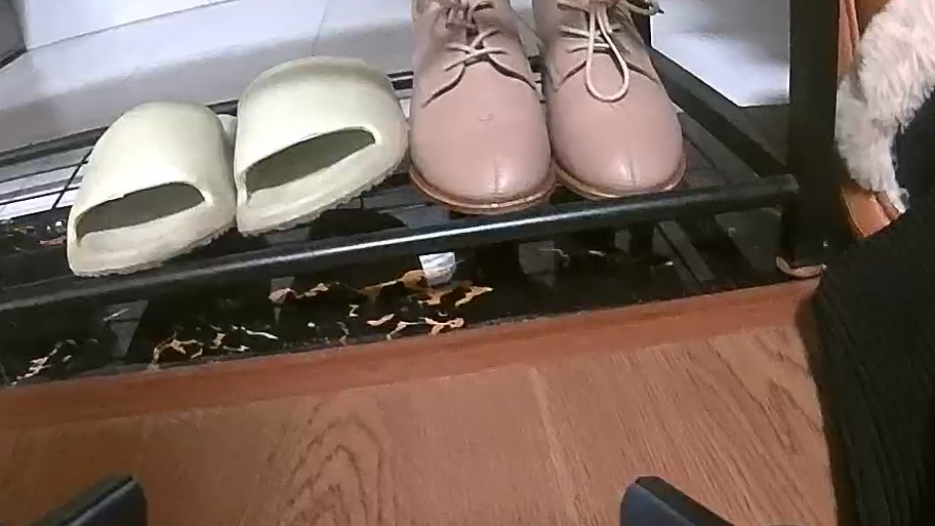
width across the white shoe near <321, 122>	10.1 cm.
the white shoe near <321, 122> depth	41.8 cm.
